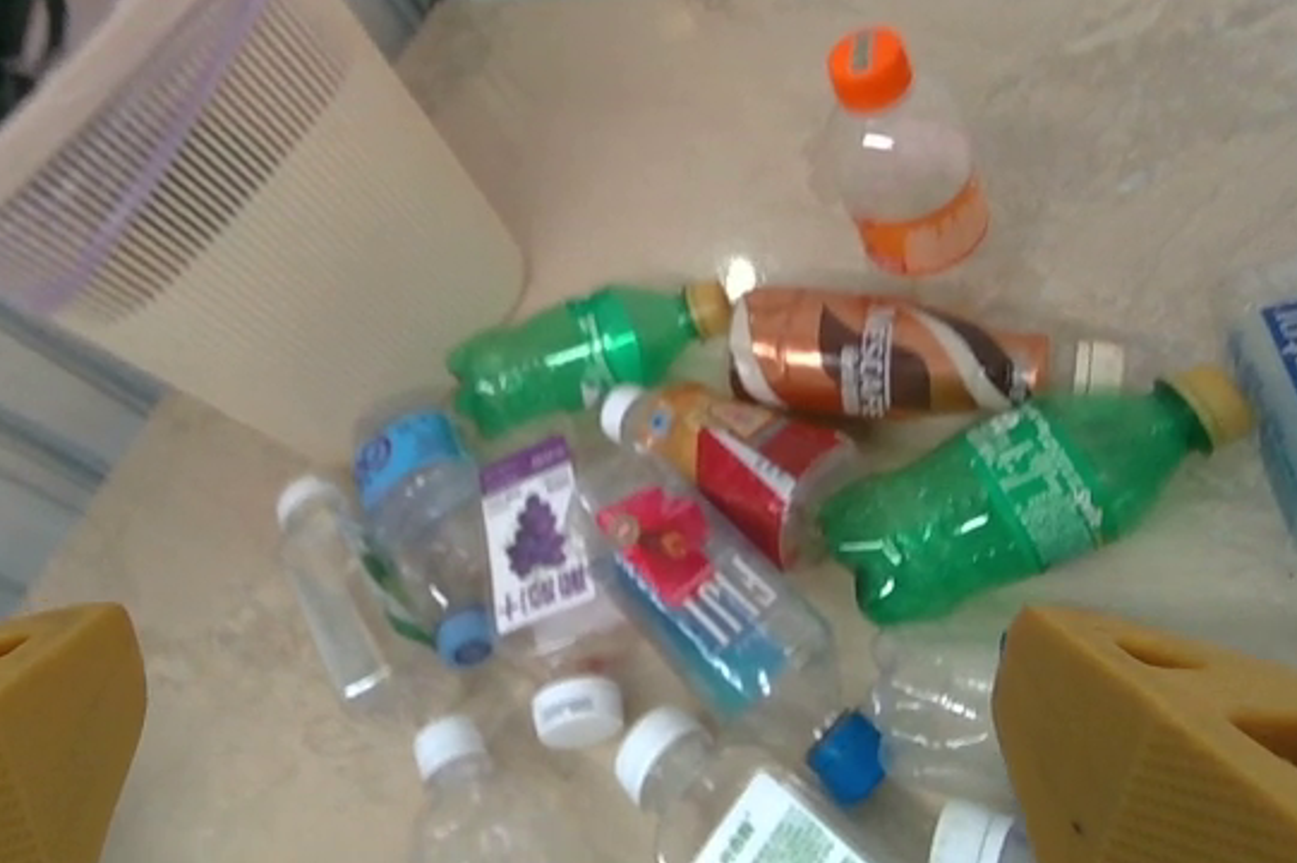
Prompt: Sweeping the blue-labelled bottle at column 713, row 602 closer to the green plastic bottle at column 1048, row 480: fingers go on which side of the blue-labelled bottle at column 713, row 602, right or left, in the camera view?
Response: left

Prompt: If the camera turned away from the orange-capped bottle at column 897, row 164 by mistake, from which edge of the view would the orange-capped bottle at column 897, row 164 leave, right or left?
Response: right

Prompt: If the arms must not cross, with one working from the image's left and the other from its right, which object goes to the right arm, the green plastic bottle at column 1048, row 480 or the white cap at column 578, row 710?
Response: the green plastic bottle

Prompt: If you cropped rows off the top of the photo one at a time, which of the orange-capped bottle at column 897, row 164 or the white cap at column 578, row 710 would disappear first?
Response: the orange-capped bottle

